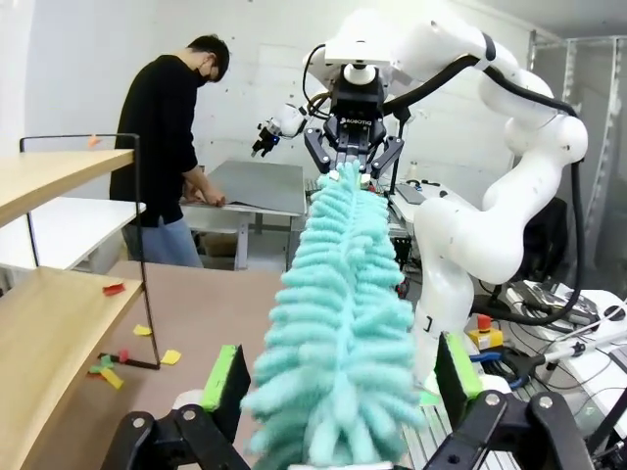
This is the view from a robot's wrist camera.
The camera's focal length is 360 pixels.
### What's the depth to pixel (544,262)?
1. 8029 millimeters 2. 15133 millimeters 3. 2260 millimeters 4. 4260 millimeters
3. 2260 millimeters

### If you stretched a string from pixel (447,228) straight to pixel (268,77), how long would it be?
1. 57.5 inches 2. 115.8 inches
2. 115.8 inches

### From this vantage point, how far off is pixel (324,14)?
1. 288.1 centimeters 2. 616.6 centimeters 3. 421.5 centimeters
1. 288.1 centimeters

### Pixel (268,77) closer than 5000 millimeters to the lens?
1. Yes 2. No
1. Yes

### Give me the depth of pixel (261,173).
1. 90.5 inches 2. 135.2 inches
1. 90.5 inches

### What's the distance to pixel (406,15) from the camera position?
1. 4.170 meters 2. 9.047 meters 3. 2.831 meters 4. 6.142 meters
3. 2.831 meters

